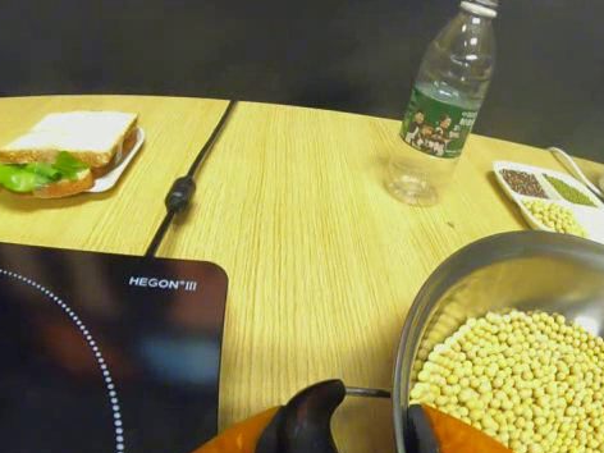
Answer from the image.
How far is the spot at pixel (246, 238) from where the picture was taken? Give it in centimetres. about 30.9cm
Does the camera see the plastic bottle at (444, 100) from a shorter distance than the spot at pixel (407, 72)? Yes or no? yes
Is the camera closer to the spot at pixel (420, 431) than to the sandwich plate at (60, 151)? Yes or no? yes
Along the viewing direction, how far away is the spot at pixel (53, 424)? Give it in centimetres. about 12.3cm
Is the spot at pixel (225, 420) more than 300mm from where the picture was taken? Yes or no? no
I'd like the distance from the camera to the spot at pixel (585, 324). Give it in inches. about 9.2in
